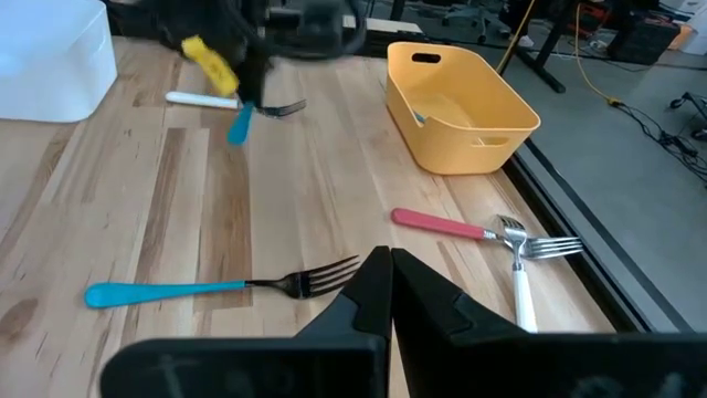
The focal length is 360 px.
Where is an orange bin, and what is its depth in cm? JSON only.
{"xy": [457, 143], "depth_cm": 39.2}
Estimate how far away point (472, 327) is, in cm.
6.0
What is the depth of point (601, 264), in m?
0.356
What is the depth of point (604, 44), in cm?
361.7
